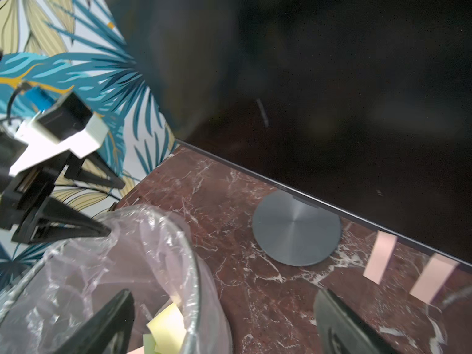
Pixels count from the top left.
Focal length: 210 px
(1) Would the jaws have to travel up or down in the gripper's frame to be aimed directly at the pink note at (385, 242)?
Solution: Down
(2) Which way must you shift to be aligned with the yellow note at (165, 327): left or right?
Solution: Left
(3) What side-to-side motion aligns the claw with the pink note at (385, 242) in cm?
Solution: Right: 21.7cm
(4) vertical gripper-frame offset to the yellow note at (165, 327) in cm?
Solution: Down: 26.9cm
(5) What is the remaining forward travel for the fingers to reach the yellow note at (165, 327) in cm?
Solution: 14.4cm
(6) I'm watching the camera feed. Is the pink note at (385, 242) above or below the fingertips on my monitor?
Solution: Above
